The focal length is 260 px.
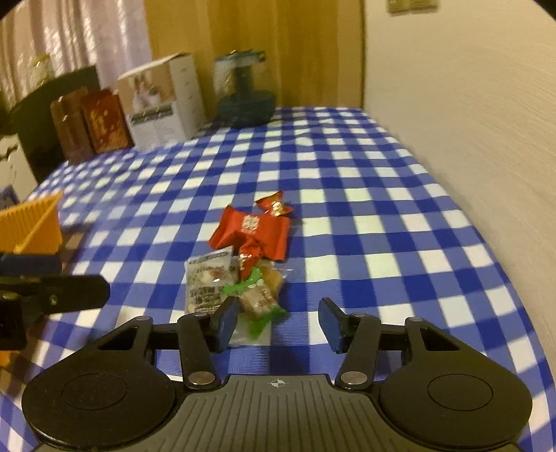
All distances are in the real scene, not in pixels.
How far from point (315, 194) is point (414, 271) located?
0.148 metres

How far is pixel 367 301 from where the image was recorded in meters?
0.190

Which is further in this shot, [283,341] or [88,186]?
[88,186]

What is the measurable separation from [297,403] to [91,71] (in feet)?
3.940

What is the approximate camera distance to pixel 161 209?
0.311 m

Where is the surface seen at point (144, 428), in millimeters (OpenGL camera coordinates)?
(-26, -37, -37)

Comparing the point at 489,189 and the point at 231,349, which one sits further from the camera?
the point at 489,189

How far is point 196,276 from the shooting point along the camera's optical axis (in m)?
0.197

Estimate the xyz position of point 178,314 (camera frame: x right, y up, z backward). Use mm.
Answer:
(-80, -60, -194)

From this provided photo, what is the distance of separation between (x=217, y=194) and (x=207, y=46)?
0.421 meters

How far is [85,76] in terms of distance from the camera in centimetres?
63.7

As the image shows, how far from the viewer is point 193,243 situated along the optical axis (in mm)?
257

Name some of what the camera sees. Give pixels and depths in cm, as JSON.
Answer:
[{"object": "red foil-wrapped candy packet", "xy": [256, 231], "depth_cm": 22.8}, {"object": "printed label", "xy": [207, 281], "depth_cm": 19.1}]

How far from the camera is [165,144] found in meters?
0.487

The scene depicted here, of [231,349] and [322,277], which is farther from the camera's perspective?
[322,277]

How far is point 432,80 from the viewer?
0.879 feet

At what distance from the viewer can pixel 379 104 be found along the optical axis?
1.552 ft

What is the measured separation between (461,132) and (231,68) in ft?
1.356
